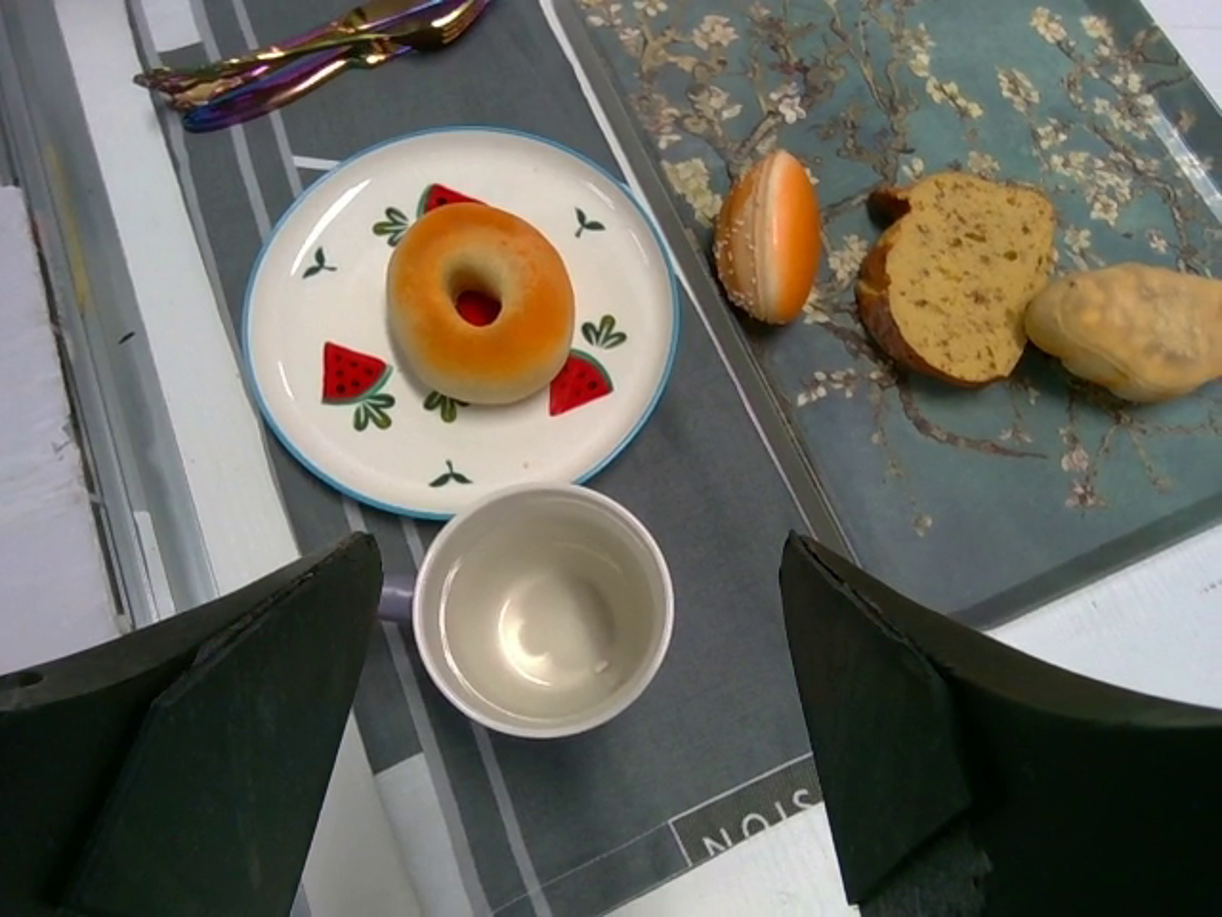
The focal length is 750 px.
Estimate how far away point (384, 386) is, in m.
0.354
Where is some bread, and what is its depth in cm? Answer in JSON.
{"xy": [480, 300], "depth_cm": 34.8}
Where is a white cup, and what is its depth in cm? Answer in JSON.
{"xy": [545, 612], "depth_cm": 32.4}
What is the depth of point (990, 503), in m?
0.354
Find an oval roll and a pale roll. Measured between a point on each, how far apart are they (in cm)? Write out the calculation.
Oval roll: pixel (768, 235), depth ~ 33.4 cm
Pale roll: pixel (1137, 329), depth ~ 33.0 cm
Gap in the image plane ~ 17.0 cm
Depth gap = 33.4 - 33.0 = 0.4 cm
Total distance = sqrt(gap in the image plane**2 + depth gap**2) = sqrt(17.0**2 + 0.4**2) = 17.0 cm
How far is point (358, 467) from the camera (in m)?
0.340
